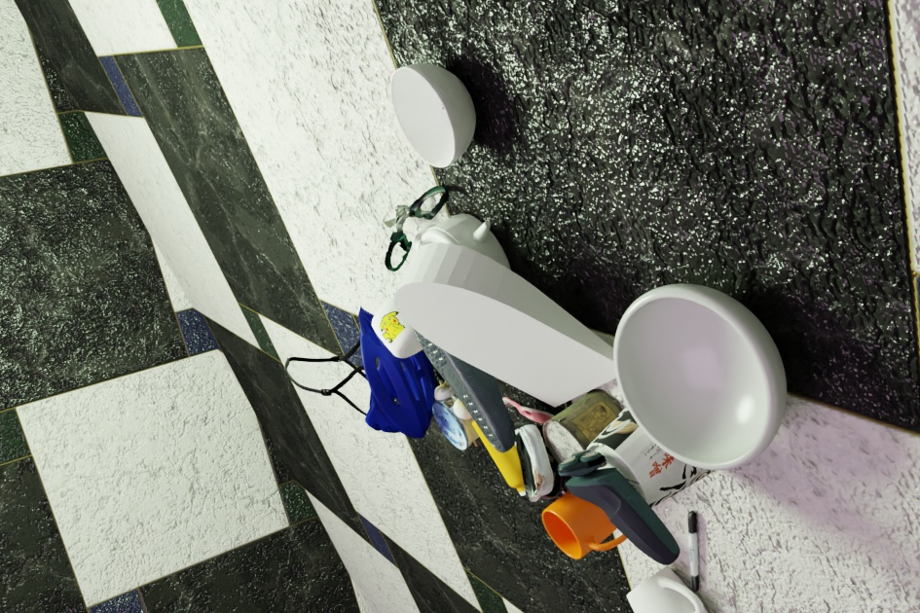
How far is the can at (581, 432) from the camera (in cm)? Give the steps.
Edges: (548, 450), (615, 398)
True span parallel to the image plane ≈ 10.3 cm
Apparent span = √((615 - 548)² + (450 - 398)²) = 85 px
Focal length ≈ 890 px
Depth = focal length × true span / apparent span = 890 × 10.3 / 85 = 107.8 cm
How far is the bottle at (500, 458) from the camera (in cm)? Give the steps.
Edges: (473, 420), (521, 496)
True span parallel to the image plane ≈ 13.6 cm
Apparent span = √((521 - 473)² + (496 - 420)²) = 90 px
Depth = focal length × true span / apparent span = 890 × 13.6 / 90 = 134.5 cm
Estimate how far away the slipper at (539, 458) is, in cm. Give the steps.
Edges: (532, 423), (542, 500)
True span parallel to the image plane ≈ 10.5 cm
Apparent span = √((542 - 532)² + (500 - 423)²) = 78 px
Depth = focal length × true span / apparent span = 890 × 10.5 / 78 = 119.8 cm
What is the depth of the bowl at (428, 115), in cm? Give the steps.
Edges: (433, 64), (433, 167)
True span parallel to the image plane ≈ 11.3 cm
Apparent span = 167 - 64 = 103 px
Depth = focal length × true span / apparent span = 890 × 11.3 / 103 = 97.6 cm
